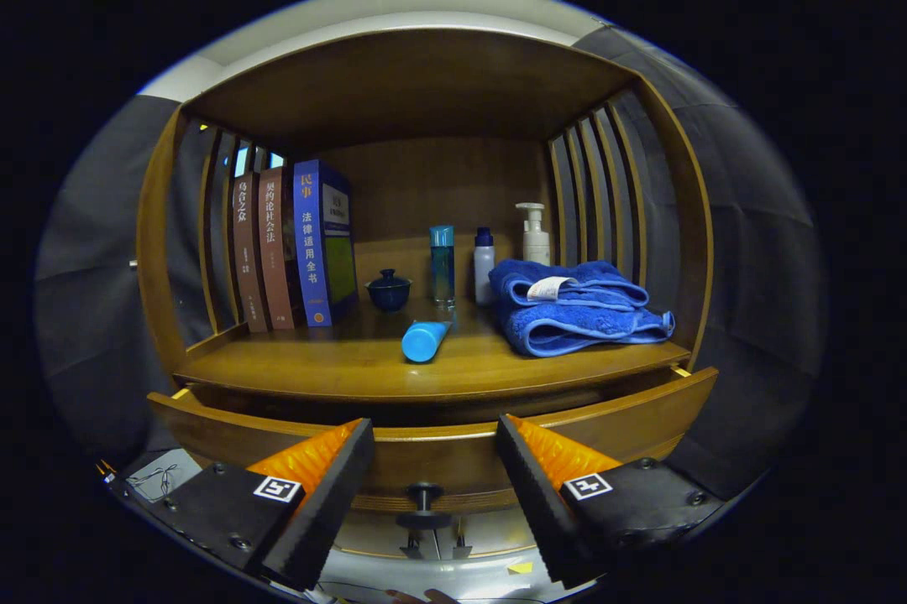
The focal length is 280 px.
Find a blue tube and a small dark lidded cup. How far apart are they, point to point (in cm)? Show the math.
Blue tube: pixel (425, 340), depth ≈ 22.7 cm
Small dark lidded cup: pixel (390, 289), depth ≈ 40.9 cm
Offset in the image plane ≈ 8.9 cm
Depth offset = 40.9 − 22.7 = 18.2 cm
Straight-line distance = √(offset in the image plane² + depth offset²) = √(8.9² + 18.2²) = 20.3 cm
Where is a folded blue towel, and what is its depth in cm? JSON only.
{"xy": [576, 314], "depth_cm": 22.5}
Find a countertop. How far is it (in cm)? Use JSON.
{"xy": [362, 364], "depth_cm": 23.6}
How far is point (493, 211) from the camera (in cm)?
48.4
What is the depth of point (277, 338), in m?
0.32
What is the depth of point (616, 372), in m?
0.18
